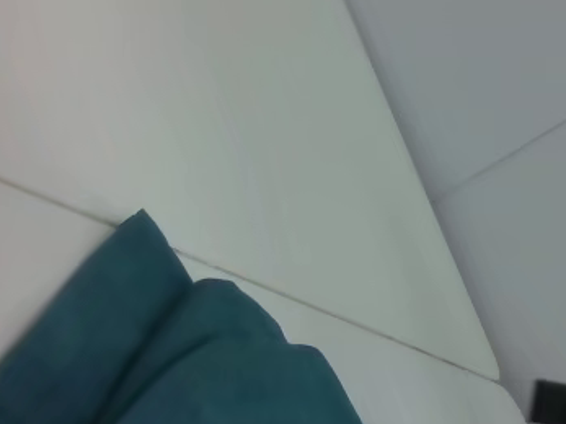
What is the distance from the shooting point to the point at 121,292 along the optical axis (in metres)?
0.428

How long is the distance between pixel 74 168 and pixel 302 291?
0.184 meters

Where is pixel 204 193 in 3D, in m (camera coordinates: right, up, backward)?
(-0.043, 0.010, -0.550)

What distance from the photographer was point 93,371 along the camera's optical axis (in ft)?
1.263

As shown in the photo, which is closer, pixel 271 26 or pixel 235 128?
pixel 235 128

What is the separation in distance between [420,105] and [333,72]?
12.4cm

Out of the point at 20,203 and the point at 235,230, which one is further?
the point at 235,230

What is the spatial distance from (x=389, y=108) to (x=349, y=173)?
226 mm

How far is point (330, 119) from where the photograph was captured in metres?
0.807

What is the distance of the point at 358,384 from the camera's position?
1.925 feet

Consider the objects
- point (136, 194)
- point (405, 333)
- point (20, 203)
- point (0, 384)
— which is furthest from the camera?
point (405, 333)

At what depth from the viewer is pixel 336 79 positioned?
88.1cm

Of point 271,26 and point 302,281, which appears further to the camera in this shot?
point 271,26

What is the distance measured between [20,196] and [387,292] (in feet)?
1.167

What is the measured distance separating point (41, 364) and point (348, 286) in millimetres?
322

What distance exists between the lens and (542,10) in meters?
0.912

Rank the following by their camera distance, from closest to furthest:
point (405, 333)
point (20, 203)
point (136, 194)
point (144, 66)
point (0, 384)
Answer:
point (0, 384) → point (20, 203) → point (136, 194) → point (144, 66) → point (405, 333)

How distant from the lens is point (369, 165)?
0.833m

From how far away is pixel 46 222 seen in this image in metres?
0.414

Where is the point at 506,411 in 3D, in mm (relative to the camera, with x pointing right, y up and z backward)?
(180, -161, -794)

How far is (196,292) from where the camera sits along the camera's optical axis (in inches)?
18.11

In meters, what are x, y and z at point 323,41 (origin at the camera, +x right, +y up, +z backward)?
(0.037, 0.155, -0.907)

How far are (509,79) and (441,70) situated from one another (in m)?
0.074
